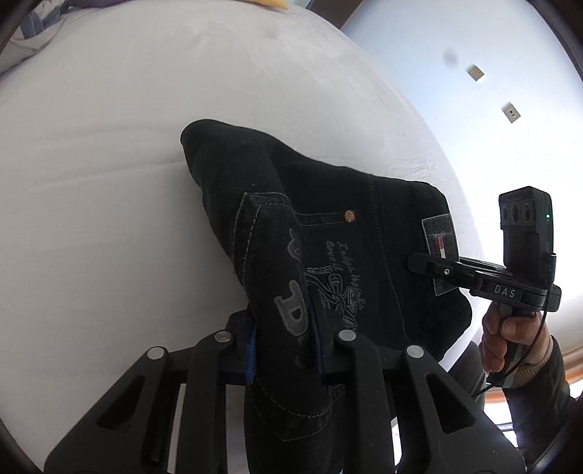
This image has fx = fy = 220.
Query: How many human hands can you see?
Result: One
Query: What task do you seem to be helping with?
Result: Handling or folding a denim garment
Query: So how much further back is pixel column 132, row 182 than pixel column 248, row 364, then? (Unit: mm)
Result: about 88 millimetres
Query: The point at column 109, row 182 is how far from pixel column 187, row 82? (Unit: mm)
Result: about 172 millimetres
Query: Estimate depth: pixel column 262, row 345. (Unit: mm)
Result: about 86 millimetres
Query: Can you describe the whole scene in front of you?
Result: A dark denim garment with printed lettering lies bunched up on a smooth white surface. Your black gripper fingers reach in from the bottom, and on the right a person's hand holds another black gripper device by the garment. A pale area with two small square fixtures is visible beyond the surface at the upper right.
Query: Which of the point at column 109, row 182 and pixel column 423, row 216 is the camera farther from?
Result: pixel column 423, row 216
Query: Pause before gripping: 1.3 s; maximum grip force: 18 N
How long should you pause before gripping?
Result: 1.3 s
